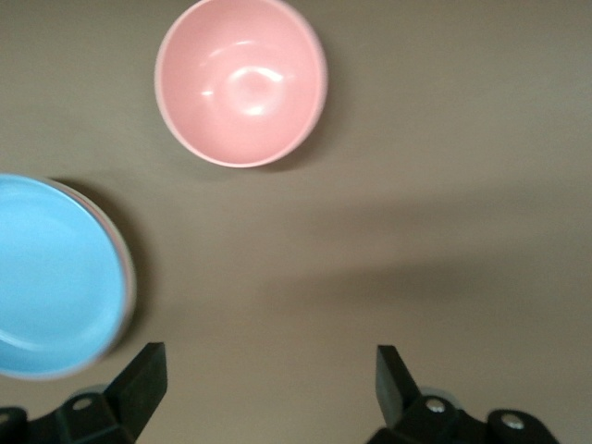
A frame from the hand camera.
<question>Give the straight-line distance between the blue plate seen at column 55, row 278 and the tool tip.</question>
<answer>Measured from the fingertips, the blue plate seen at column 55, row 278 is 313 mm away.</answer>
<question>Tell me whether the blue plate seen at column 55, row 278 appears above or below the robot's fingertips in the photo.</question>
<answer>In the photo, the blue plate seen at column 55, row 278 is above the robot's fingertips.</answer>
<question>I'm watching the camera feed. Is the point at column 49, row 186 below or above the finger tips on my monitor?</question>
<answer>The point at column 49, row 186 appears above the finger tips in the picture.</answer>
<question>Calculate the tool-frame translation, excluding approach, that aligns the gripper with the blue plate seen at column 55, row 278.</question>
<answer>The alignment correction needed for the blue plate seen at column 55, row 278 in the gripper frame is 237 mm to the left and 21 mm down.</answer>
